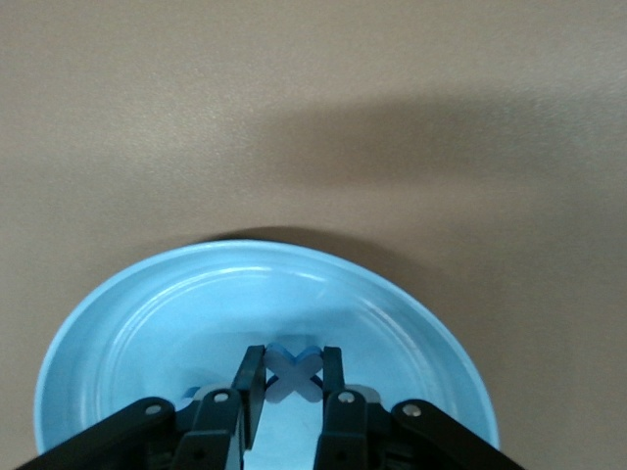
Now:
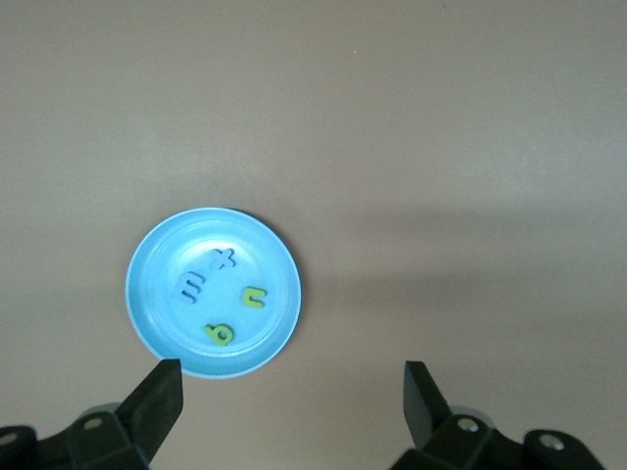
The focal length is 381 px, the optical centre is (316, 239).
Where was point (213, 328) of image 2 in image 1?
out of view
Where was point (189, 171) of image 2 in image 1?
[161, 133]
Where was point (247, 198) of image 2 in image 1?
[326, 194]
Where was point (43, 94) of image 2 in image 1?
out of view
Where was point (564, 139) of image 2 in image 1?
out of view
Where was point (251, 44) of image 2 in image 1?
out of view
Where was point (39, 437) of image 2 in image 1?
on the gripper
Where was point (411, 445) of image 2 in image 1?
on the gripper
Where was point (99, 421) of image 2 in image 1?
on the gripper
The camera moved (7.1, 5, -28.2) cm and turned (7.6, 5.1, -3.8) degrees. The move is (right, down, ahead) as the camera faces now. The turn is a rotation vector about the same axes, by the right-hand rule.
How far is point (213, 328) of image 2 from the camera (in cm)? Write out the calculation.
Match in image 1: out of view, so can't triangulate
Depth by eye ≈ 45.0 cm
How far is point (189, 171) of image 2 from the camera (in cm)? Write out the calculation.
Match in image 1: (161, 133)
Lens distortion: small
Corrected for the turn = (161, 133) rotated by (-7.6, -5.1, 3.8) degrees = (131, 172)
Shift in x = 131 - 189 = -58 px
Pixels from centre = 131 - 316 = -185 px
Depth = (focal length × move right - pixels from centre × move ahead) / shift = (381 × 7.1 - (-185) × (-28.2)) / (-58) = (2705.1 - 5217) / (-58) = -2511.9 / (-58) = 43.3 cm
